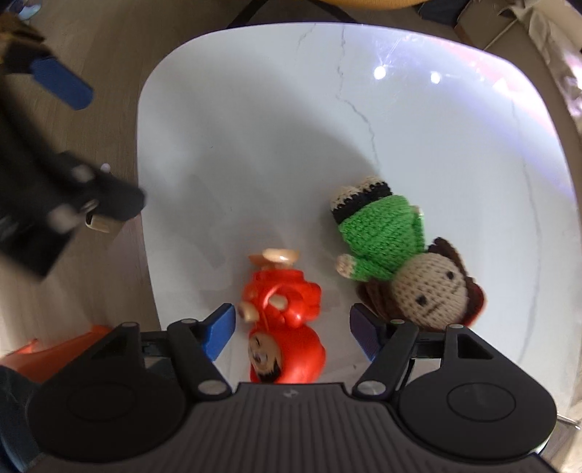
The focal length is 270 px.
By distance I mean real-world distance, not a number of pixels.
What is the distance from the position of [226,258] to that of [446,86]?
0.945 feet

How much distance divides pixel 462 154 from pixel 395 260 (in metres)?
0.155

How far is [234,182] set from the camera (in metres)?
0.192

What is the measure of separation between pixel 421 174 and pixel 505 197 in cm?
12.0

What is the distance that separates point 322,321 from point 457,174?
18.4 centimetres

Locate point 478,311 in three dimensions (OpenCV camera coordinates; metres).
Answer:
(0.113, 0.040, 0.133)

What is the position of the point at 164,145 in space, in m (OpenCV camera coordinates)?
(-0.101, -0.080, 0.188)

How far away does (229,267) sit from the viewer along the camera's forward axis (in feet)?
0.615

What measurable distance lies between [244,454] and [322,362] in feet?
0.414

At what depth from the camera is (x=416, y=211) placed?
0.179 meters

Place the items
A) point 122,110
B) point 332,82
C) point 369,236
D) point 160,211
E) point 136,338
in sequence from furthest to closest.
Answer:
point 122,110
point 332,82
point 160,211
point 369,236
point 136,338

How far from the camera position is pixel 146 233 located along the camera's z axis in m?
0.182

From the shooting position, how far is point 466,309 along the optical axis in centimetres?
13.7

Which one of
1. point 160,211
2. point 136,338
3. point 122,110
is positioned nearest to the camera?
point 136,338

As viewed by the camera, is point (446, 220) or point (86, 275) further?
point (86, 275)

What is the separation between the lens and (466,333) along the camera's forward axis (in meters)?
0.077

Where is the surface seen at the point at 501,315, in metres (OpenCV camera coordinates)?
(0.218, 0.073, 0.214)

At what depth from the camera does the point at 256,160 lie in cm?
19.5

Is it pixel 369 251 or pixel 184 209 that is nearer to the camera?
pixel 369 251

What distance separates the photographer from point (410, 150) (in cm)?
21.1

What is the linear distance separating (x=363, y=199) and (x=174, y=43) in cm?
91.9

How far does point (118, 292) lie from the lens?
0.633m

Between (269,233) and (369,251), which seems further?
(269,233)
